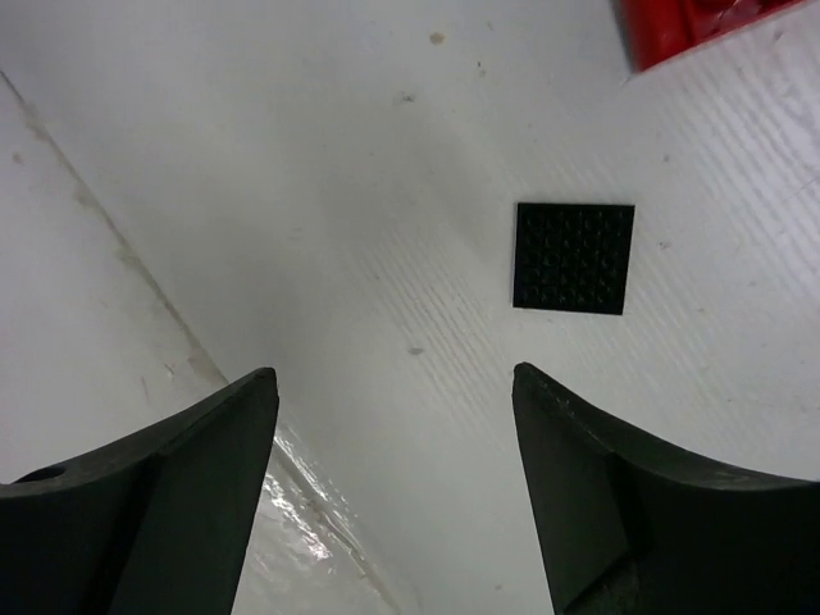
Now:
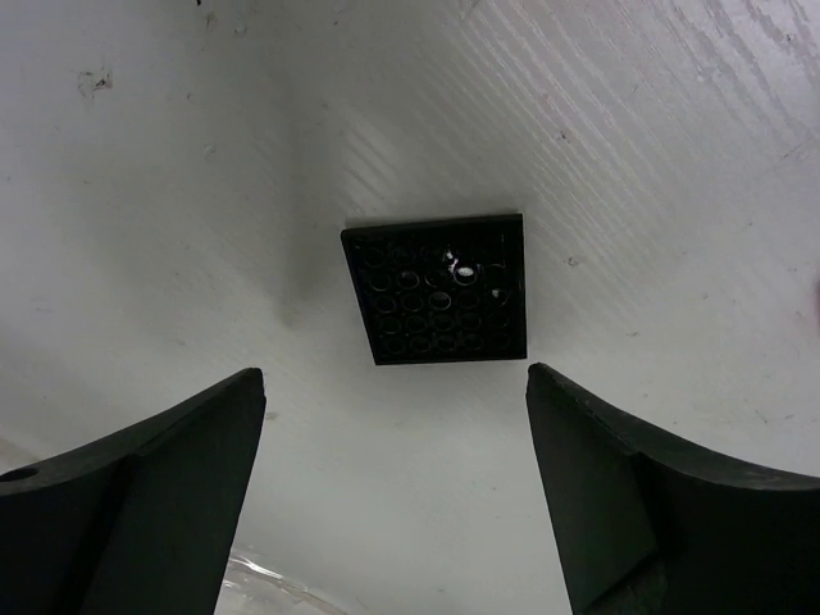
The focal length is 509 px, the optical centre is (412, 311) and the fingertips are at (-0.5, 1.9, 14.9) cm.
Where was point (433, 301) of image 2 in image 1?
[565, 261]
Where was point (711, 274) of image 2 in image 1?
[757, 267]
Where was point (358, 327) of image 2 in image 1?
[508, 276]
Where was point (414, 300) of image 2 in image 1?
[552, 258]
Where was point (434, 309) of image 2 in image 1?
[565, 267]
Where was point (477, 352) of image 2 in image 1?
[585, 307]
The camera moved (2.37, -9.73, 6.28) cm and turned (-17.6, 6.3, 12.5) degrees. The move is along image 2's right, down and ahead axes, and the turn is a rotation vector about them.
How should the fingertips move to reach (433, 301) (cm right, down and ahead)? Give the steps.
Same point in image 1: (565, 261)
Lens distortion: small
With the camera's turn undone = (565, 261) rotated by (17.6, -6.3, -12.5) degrees = (484, 68)
Disparity in y = 68 - 301 = -233 px
Pixels from centre = 68 - 311 = -243 px
Depth = (focal length * move down - pixels from centre * move ahead) / disparity = (509 * (-9.73) - (-243) * 6.28) / (-233) = (-4952.57 - (-1526.04)) / (-233) = -3426.53 / (-233) = 14.7 cm
Right of the camera = (x - centre x) * depth / focal length = (433 - 412) * 14.7 / 509 = 0.6 cm
Down from the camera = (y - centre y) * depth / focal length = (301 - 311) * 14.7 / 509 = -0.3 cm
From the fingertips = (right, down, depth) - fingertips = (0.6, -0.3, 14.7) - (-0.5, 1.9, 14.9) = (1.1, -2.2, -0.2) cm
Is that point where the fingertips would close? no
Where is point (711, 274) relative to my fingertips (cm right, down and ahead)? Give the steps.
Same point in image 1: (757, 267)
Lens distortion: small
With the camera's turn undone = (757, 267) rotated by (17.6, -6.3, -12.5) degrees = (675, 37)
Disparity in y = 37 - 274 = -237 px
Pixels from centre = 37 - 311 = -274 px
Depth = (focal length * move down - pixels from centre * move ahead) / disparity = (509 * (-9.73) - (-274) * 6.28) / (-237) = (-4952.57 - (-1720.72)) / (-237) = -3231.85 / (-237) = 13.6 cm
Right of the camera = (x - centre x) * depth / focal length = (711 - 412) * 13.6 / 509 = 8.0 cm
Down from the camera = (y - centre y) * depth / focal length = (274 - 311) * 13.6 / 509 = -1.0 cm
From the fingertips = (right, down, depth) - fingertips = (8.0, -1.0, 13.6) - (-0.5, 1.9, 14.9) = (8.5, -2.9, -1.3) cm
Is that point where the fingertips would close? no
